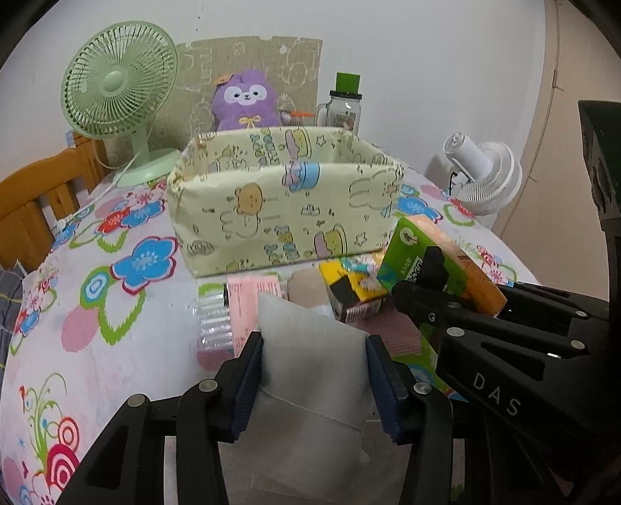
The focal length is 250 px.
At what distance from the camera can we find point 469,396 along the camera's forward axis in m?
0.058

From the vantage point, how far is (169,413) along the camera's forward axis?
5.9 cm

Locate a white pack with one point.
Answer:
[310, 376]

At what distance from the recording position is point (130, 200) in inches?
13.11

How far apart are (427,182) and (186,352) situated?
0.482m

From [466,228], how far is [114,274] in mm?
462

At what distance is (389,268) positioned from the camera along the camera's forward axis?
13.7cm

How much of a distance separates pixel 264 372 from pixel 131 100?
430 mm

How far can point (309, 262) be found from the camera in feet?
0.782

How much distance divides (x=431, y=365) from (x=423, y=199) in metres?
0.293

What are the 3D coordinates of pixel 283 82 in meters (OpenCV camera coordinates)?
(-0.066, -0.419, 0.511)

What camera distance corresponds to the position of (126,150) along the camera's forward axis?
1.533 ft

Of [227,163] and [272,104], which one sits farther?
[272,104]

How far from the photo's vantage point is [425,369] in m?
0.159

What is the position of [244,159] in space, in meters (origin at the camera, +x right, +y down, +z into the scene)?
(-0.081, -0.117, 0.290)

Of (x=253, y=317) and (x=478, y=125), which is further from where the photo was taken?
(x=478, y=125)

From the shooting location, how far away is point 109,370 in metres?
0.133

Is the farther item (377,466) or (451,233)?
(451,233)
